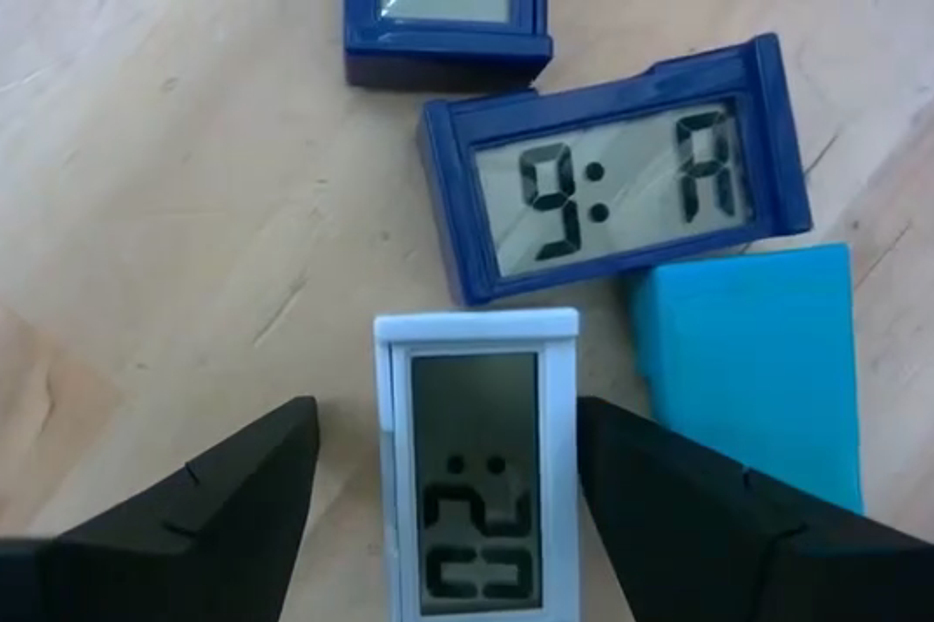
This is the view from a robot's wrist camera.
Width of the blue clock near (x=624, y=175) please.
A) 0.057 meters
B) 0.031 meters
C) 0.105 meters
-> B)
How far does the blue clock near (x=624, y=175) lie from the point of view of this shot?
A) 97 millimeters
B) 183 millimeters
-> A)
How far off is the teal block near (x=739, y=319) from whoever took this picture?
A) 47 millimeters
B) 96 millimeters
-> B)
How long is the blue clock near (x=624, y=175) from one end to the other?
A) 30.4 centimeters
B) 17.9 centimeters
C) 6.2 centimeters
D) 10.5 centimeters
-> C)
